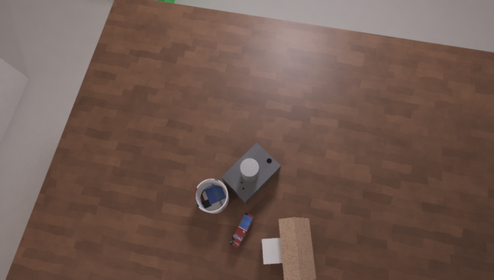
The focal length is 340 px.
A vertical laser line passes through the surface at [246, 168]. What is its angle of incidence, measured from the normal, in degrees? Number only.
0

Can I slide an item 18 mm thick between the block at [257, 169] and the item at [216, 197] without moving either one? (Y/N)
N

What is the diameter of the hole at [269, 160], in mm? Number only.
15

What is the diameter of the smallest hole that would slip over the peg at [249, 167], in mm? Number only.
47

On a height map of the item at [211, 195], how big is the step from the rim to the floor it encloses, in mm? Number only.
70

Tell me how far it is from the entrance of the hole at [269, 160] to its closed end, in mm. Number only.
19

